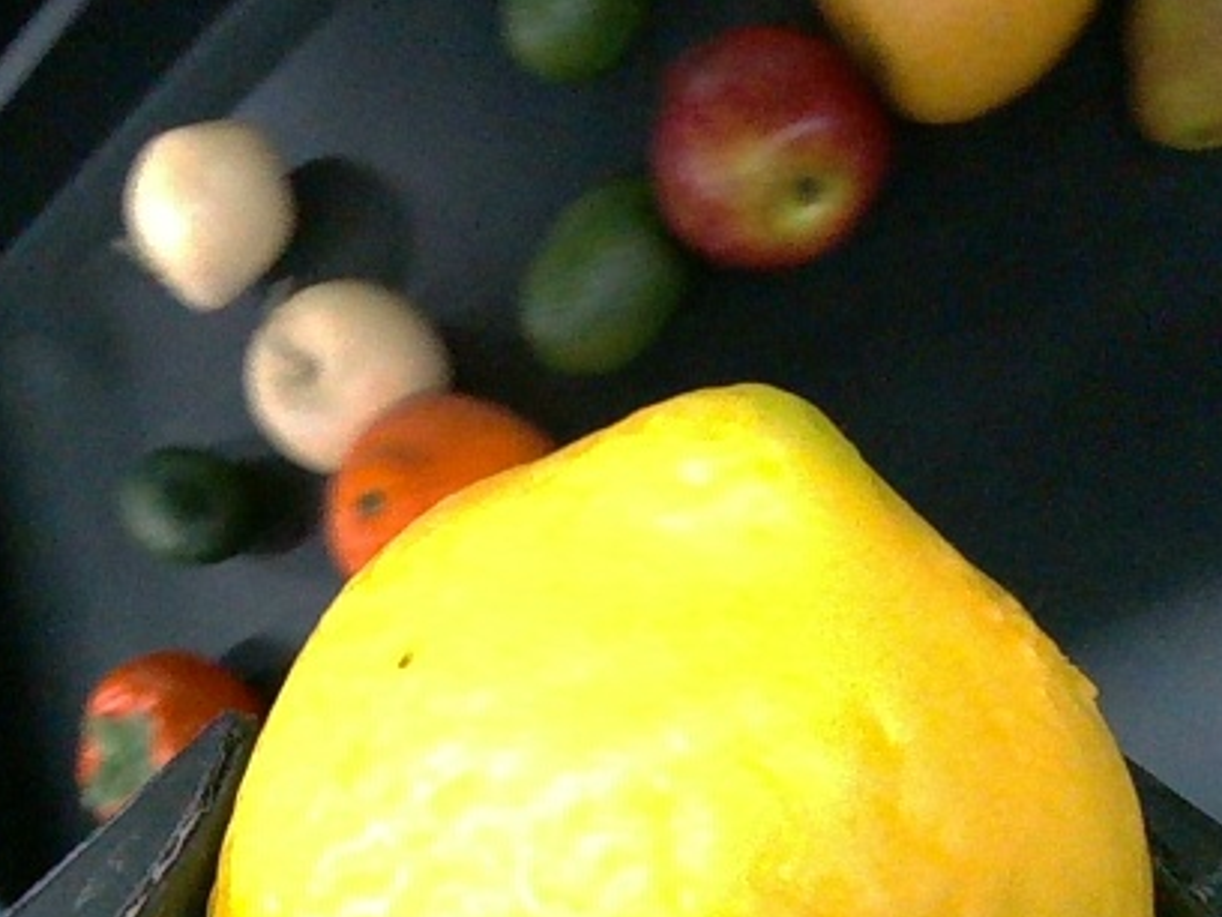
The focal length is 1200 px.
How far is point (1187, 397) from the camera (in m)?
0.374
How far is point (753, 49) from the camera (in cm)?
40.2
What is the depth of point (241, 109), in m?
0.659
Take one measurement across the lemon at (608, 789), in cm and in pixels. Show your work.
Real span ≈ 5.7 cm
Edges: (241, 789), (1133, 789)
Span in the image = 1133 - 241 = 892 px
